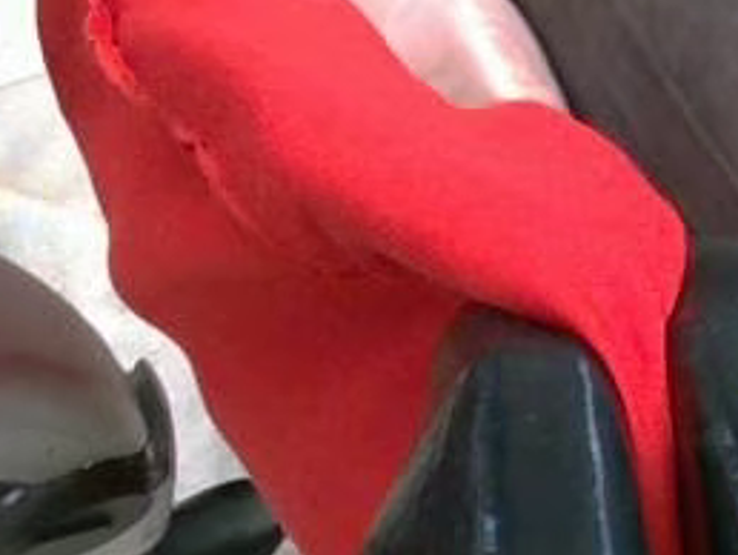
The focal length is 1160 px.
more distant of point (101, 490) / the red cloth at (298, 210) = point (101, 490)
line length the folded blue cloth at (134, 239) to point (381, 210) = not in the image
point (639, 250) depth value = 76 mm
